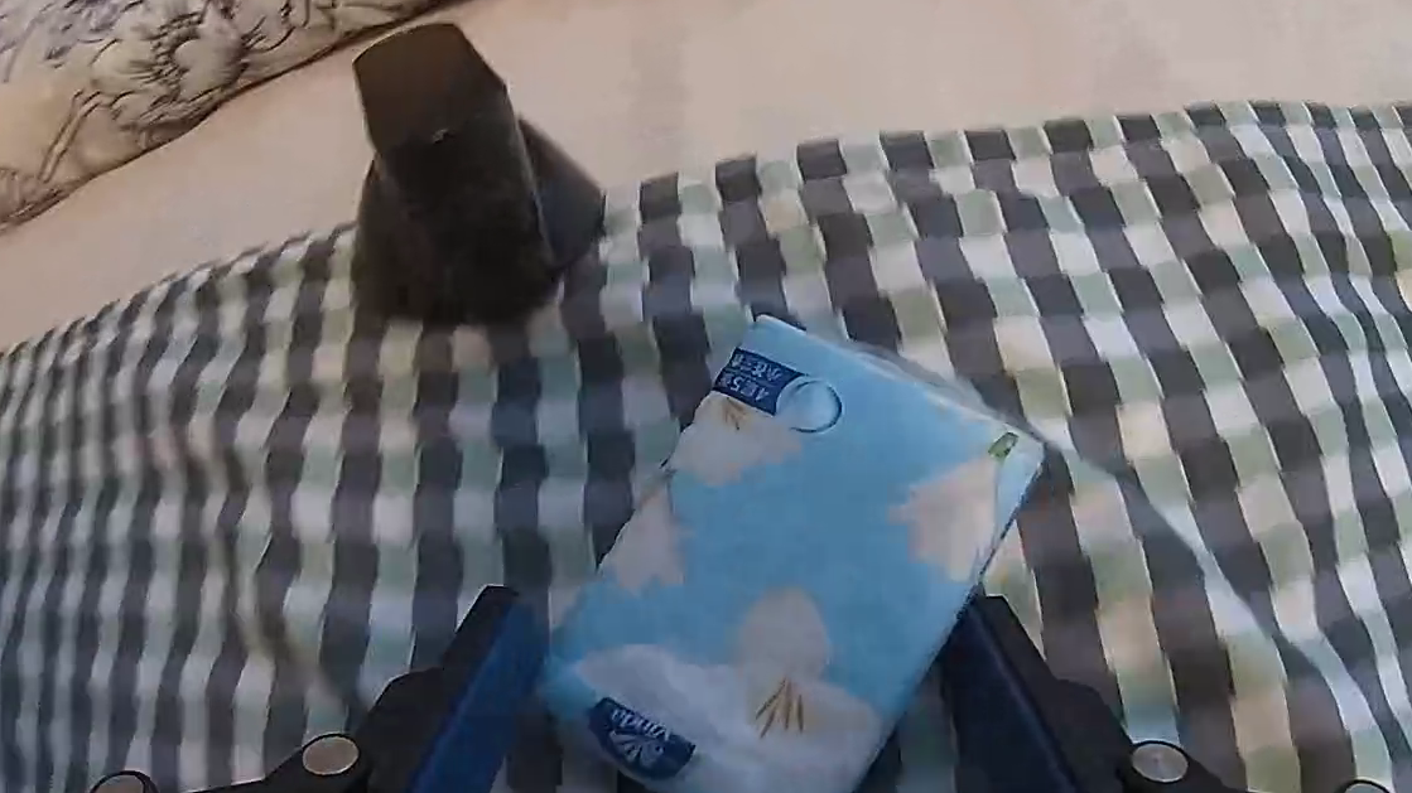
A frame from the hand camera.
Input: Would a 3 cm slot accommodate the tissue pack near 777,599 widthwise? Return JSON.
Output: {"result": false}
